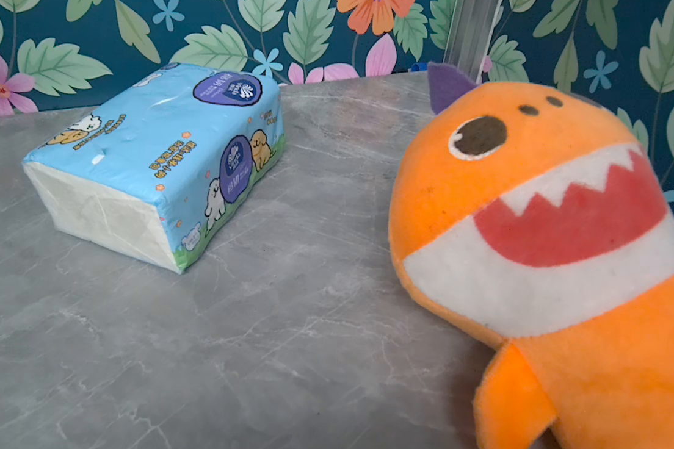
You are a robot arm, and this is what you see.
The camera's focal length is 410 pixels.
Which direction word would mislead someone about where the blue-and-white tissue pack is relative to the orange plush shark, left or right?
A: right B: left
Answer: A
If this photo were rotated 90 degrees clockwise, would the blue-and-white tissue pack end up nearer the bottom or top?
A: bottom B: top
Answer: B
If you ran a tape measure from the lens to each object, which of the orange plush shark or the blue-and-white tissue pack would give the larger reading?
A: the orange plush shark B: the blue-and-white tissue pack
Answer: B
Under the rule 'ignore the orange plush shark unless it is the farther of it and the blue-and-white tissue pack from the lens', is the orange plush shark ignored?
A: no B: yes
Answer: B
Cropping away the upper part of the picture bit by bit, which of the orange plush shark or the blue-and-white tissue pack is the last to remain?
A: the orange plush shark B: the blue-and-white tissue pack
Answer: A
